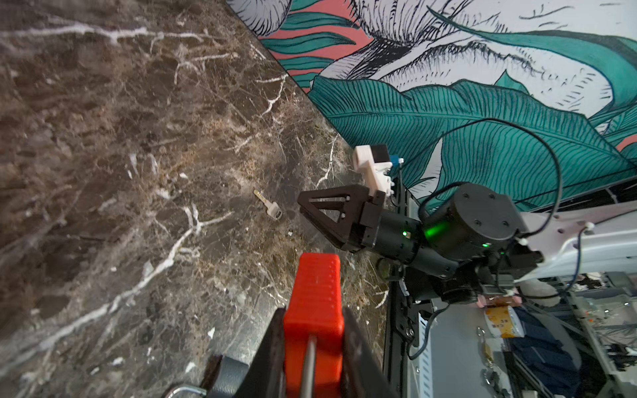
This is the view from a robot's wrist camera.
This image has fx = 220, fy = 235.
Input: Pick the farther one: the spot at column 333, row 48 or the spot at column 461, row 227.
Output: Of the spot at column 333, row 48 and the spot at column 461, row 227, the one with the larger depth is the spot at column 333, row 48.
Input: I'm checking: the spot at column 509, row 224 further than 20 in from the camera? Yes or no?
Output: no
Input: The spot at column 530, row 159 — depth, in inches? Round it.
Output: The spot at column 530, row 159 appears at a camera distance of 21 in.
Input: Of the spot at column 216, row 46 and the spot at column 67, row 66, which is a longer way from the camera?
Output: Of the spot at column 216, row 46 and the spot at column 67, row 66, the one farther from the camera is the spot at column 216, row 46.
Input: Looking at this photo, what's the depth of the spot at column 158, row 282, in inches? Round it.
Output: The spot at column 158, row 282 is at a depth of 8 in.
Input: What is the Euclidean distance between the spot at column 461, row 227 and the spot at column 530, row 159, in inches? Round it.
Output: The spot at column 461, row 227 and the spot at column 530, row 159 are 20 in apart.
